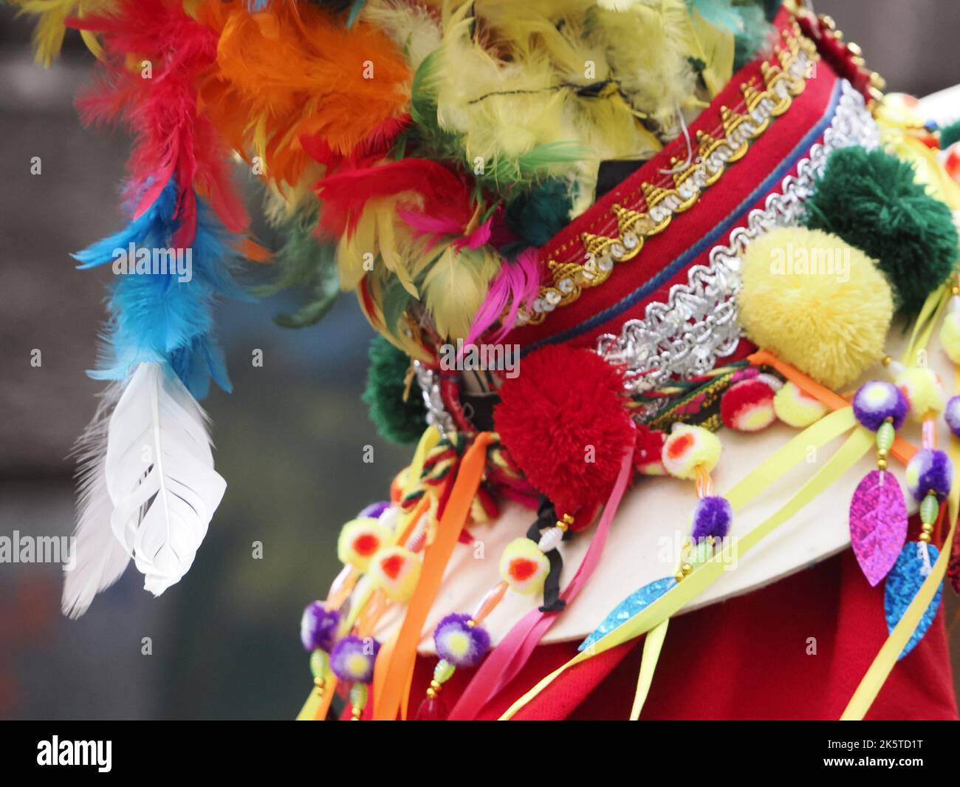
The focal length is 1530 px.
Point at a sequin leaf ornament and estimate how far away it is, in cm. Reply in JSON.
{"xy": [879, 485], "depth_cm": 55.2}
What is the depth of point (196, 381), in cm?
59.8
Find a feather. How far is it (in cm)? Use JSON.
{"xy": [92, 517], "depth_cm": 58.3}
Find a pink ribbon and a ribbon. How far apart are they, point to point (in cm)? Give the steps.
Pink ribbon: at (536, 620), depth ≈ 57.4 cm
Ribbon: at (710, 565), depth ≈ 54.9 cm
Difference in the image plane ≈ 6.6 cm
Depth difference = 57.4 - 54.9 = 2.5 cm
Total distance = √(difference in the image plane² + depth difference²) = √(6.6² + 2.5²) = 7.1 cm
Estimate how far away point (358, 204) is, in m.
0.570
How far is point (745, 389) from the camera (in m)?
0.584
